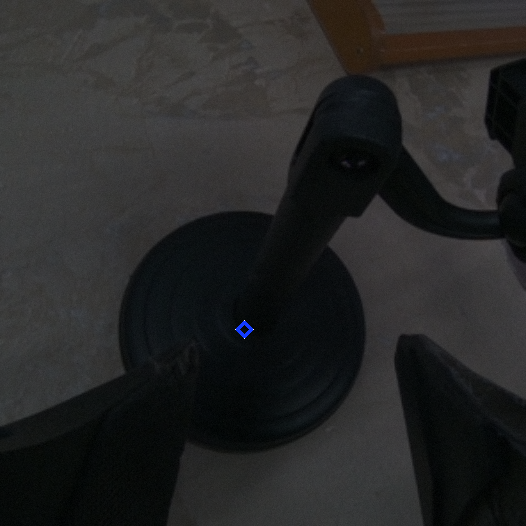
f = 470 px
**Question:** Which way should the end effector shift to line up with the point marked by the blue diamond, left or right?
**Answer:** Left.

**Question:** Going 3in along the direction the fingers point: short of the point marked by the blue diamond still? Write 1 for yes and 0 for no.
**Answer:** 0

